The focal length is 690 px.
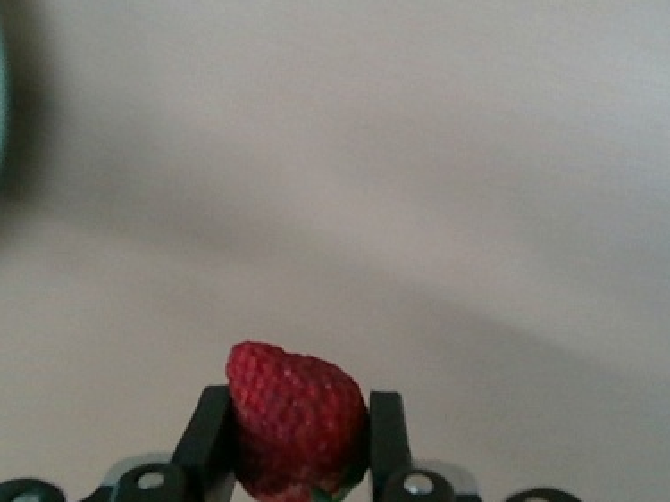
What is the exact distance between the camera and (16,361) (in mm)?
294

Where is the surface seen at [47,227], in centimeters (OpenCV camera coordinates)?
(-11.3, -0.9, 27.3)

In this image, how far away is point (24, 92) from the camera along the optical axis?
25.6 centimetres

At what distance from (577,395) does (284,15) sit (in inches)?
7.42

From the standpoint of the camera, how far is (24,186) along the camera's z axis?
0.268 metres

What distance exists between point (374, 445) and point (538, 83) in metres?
0.159

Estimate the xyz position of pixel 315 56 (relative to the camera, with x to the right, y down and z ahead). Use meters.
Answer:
(-0.007, -0.070, 0.246)

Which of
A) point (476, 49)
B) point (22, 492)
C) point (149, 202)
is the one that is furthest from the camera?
point (149, 202)

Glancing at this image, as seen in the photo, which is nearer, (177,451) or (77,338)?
(177,451)

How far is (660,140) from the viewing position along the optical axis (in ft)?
0.814

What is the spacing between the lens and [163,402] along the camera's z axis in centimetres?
29.6

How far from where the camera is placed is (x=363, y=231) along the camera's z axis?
0.266 m

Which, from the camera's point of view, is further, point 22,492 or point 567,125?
point 567,125

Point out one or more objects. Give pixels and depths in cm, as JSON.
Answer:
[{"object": "berry", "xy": [297, 422], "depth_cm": 14.2}]

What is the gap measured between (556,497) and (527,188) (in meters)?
0.161

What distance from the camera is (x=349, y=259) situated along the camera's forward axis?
0.270m

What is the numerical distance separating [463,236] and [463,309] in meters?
0.030

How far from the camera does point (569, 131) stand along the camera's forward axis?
0.817 feet
